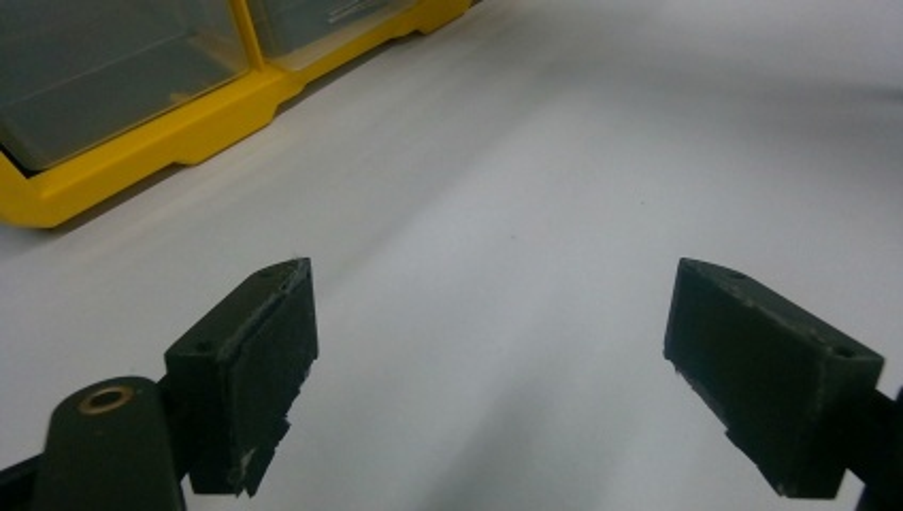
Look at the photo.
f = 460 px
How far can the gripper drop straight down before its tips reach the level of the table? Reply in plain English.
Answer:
The drop is 0.076 m.
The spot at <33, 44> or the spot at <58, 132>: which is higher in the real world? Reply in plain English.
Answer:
It's the spot at <33, 44>.
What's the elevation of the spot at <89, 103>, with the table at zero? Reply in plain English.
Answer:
Its height is 0.044 m.
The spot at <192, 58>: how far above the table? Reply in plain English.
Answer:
Its height is 0.044 m.
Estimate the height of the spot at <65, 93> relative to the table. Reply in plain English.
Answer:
It's 0.051 m up.
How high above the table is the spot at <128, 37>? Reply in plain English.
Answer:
It's 0.062 m up.
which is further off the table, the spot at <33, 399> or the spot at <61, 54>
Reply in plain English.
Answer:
The spot at <61, 54> is higher.
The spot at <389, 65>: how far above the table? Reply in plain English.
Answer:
It's 0.000 m up.
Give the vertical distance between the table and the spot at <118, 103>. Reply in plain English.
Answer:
It's 0.039 m up.
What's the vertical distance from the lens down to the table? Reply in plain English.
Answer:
It's 0.170 m up.
